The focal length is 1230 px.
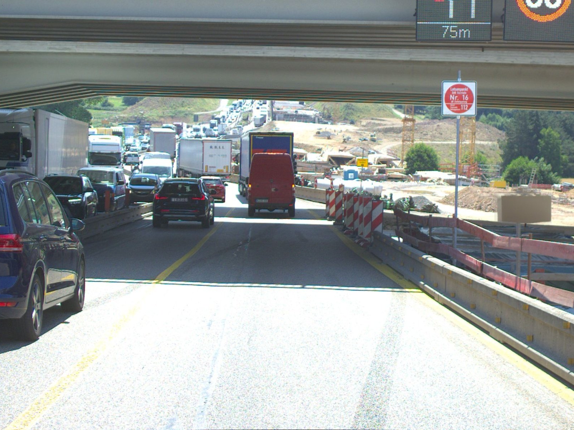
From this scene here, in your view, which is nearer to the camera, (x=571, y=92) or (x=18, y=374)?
(x=18, y=374)

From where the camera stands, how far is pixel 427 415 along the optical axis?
8449 mm

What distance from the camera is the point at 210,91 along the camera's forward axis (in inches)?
2403

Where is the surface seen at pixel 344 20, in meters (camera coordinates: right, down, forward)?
(1.12, -3.73, 23.74)

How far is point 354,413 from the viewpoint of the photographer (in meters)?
8.45

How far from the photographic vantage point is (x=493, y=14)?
21553 mm

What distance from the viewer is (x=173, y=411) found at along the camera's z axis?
8402 millimetres

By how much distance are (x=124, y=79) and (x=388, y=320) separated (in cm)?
4335

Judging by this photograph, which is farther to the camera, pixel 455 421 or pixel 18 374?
pixel 18 374

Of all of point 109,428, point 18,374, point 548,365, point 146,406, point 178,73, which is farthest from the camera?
point 178,73

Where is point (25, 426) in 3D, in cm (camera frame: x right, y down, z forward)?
(-166, 133, 781)

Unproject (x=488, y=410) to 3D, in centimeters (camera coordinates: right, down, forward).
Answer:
(143, 138, 873)

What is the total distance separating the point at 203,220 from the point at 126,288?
2125 centimetres

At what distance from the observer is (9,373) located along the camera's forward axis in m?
9.89

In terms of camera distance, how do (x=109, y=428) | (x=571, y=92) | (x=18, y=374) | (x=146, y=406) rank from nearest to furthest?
(x=109, y=428) → (x=146, y=406) → (x=18, y=374) → (x=571, y=92)

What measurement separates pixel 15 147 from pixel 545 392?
127 feet

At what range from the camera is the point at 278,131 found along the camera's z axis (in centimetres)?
7038

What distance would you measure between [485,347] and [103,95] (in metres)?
56.2

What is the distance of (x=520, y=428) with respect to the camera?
801 centimetres

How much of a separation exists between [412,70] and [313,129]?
693 inches

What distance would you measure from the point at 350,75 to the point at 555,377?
4431 centimetres

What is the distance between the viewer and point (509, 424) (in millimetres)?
8213

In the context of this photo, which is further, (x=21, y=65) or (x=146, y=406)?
(x=21, y=65)
